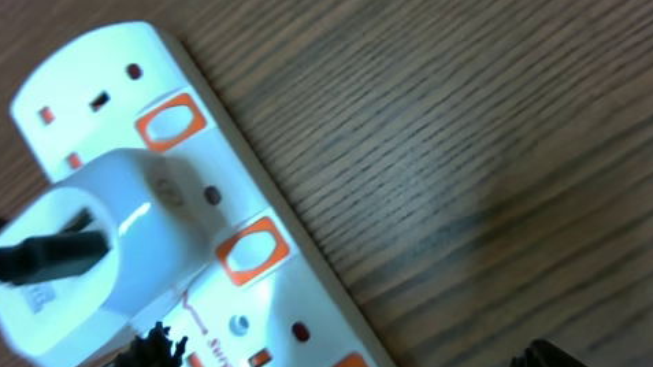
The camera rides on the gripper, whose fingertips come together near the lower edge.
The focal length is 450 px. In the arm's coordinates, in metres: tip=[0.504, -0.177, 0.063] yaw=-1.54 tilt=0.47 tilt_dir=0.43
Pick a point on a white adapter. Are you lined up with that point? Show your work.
White adapter: at (69, 318)
Going straight down, the gripper lands at: (395, 293)
Gap right in the image ~ -0.088 m
Gap up in the image ~ 0.000 m
Image right, in the arm's axes = (cos(yaw), sin(yaw)) = (cos(-1.54), sin(-1.54)) = (0.031, -1.000)
Image up, in the arm's axes = (-sin(yaw), cos(yaw)) = (1.000, 0.031)
Move = gap right * image right + gap up * image up = -0.088 * (0.031, -1.000) + 0.000 * (1.000, 0.031) = (-0.003, 0.088) m
Target = tip + move = (0.504, -0.177) + (-0.003, 0.088) = (0.501, -0.089) m
Distance to move = sqrt((-0.003)**2 + 0.088**2) = 0.088 m
Lined up (within 0.02 m)? 0.088 >= 0.02, so no
